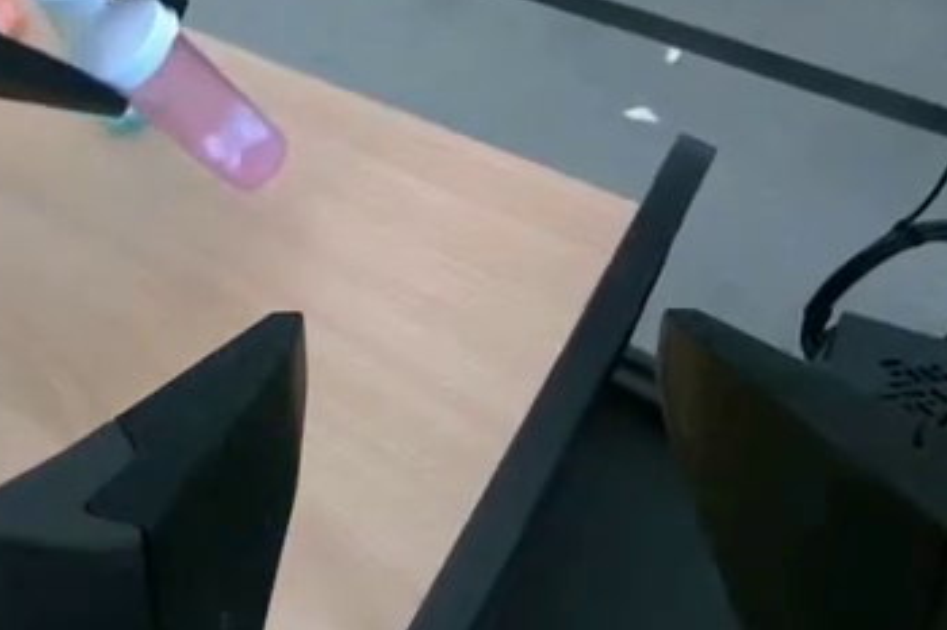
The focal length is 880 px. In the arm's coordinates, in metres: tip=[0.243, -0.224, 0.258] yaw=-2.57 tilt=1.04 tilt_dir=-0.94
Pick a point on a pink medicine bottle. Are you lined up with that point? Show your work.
Pink medicine bottle: pixel (182, 98)
Where the gripper would land, going straight down: (494, 589)
Error right in the image ~ -0.072 m
Error up in the image ~ 0.108 m
Image right, in the arm's axes = (cos(yaw), sin(yaw)) = (cos(-2.57), sin(-2.57)) = (-0.841, -0.541)
Image up, in the arm's axes = (-sin(yaw), cos(yaw)) = (0.541, -0.841)
Move = error right * image right + error up * image up = -0.072 * (-0.841, -0.541) + 0.108 * (0.541, -0.841) = (0.119, -0.052) m
Goal = tip + move = (0.243, -0.224) + (0.119, -0.052) = (0.362, -0.276) m
Distance to move = sqrt(0.119**2 + (-0.052)**2) = 0.130 m
Lined up (within 0.02 m)? 0.130 >= 0.02, so no
